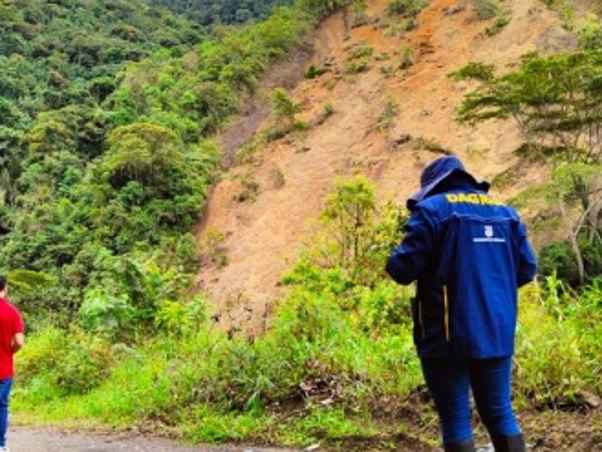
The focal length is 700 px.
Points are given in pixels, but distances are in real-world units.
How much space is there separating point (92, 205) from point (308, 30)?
1974cm

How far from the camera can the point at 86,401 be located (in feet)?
31.7

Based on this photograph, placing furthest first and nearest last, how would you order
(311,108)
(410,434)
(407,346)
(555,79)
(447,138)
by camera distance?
1. (311,108)
2. (447,138)
3. (555,79)
4. (407,346)
5. (410,434)

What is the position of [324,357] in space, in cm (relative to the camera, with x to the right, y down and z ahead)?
(23, 131, 695)

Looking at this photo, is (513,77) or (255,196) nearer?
(513,77)

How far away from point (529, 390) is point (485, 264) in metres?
2.96

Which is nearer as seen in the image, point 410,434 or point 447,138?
point 410,434

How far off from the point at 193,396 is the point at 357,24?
40.0 meters

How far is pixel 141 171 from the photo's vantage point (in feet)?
110

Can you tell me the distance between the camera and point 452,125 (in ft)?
104

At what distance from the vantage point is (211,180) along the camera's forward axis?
35.7 m

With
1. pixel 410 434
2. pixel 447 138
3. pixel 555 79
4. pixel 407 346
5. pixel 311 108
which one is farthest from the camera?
pixel 311 108

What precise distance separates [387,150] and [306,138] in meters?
5.70

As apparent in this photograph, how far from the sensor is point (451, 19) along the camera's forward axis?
39.9 meters

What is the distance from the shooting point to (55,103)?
169 feet

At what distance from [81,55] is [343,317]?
59833mm

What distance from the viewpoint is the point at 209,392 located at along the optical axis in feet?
24.2

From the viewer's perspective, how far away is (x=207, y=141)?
38433 mm

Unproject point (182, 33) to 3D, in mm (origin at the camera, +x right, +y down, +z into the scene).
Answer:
(-12018, -19255, 70102)

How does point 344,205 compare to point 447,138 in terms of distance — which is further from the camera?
point 447,138

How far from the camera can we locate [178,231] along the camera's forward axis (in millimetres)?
32926

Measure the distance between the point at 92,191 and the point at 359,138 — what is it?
528 inches

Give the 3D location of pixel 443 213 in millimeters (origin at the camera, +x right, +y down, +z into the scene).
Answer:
(669, -59, 3403)
